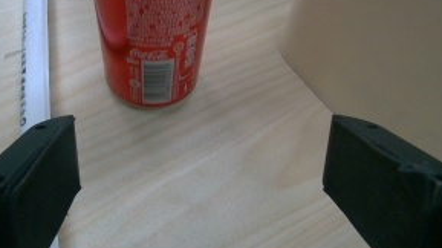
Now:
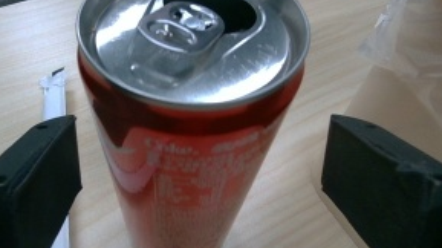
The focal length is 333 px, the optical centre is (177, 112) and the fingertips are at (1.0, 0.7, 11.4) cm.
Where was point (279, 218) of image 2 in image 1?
[247, 74]
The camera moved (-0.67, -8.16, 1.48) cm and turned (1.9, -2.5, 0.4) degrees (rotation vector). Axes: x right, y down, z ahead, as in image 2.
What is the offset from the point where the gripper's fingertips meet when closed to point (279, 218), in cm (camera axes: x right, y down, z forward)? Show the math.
Same point in image 1: (247, 74)
Lens distortion: small
Corrected for the turn = (247, 74) rotated by (-1.9, 2.5, -0.4) degrees = (262, 84)
Disparity in y = 84 − 218 = -134 px
Pixels from centre = 84 − 112 = -28 px
Depth = (focal length × move down − pixels from centre × move ahead) ÷ disparity = (333 × (-8.16) − (-28) × 1.48) ÷ (-134) = (-2717.28 − (-41.44)) ÷ (-134) = -2675.84 ÷ (-134) = 20.0 cm
Right of the camera = (x − centre x) × depth ÷ focal length = (279 − 177) × 20.0 ÷ 333 = 6.1 cm
Down from the camera = (y − centre y) × depth ÷ focal length = (218 − 112) × 20.0 ÷ 333 = 6.4 cm
From the fingertips = (right, down, depth) − fingertips = (6.1, 6.4, 20.0) − (1.0, 0.7, 11.4) = (5.1, 5.7, 8.6) cm
If I closed now, would that point be between the fingertips? no
